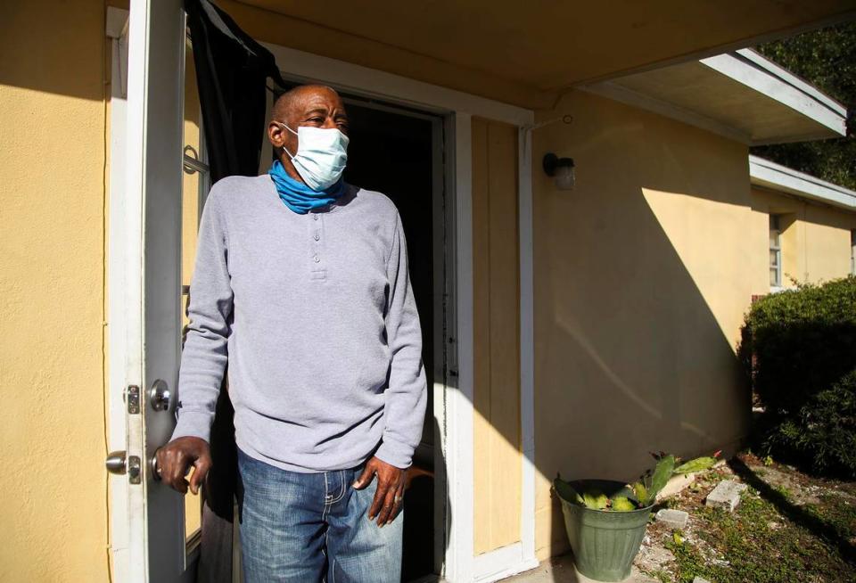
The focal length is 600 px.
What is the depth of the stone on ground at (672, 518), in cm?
424.2
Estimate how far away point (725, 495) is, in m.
4.66
